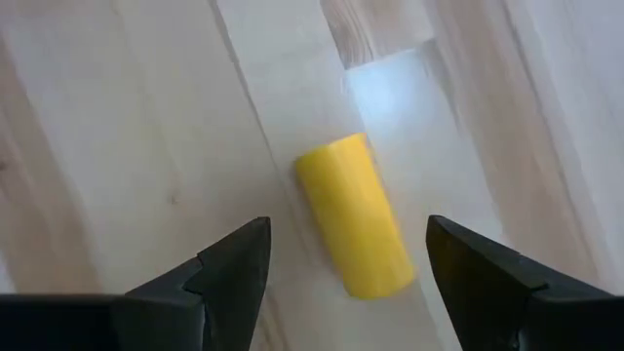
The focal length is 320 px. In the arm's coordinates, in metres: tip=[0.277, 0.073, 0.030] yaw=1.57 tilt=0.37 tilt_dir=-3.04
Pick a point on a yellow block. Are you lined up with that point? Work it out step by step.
Yellow block: at (355, 216)
Spot straight below the gripper: (345, 226)
Offset right in the image ≈ 0.004 m
Offset up in the image ≈ 0.004 m
Image right, in the arm's axes = (cos(yaw), sin(yaw)) = (cos(1.57), sin(1.57)) = (0.001, 1.000)
Image up, in the arm's axes = (-sin(yaw), cos(yaw)) = (-1.000, 0.001)
Move = offset right × image right + offset up × image up = 0.004 × (0.001, 1.000) + 0.004 × (-1.000, 0.001) = (-0.004, 0.004) m
Goal = tip + move = (0.277, 0.073) + (-0.004, 0.004) = (0.273, 0.077) m
Length of the move = √((-0.004)² + 0.004²) = 0.006 m
Lined up (within 0.02 m)? 0.006 < 0.02, so yes
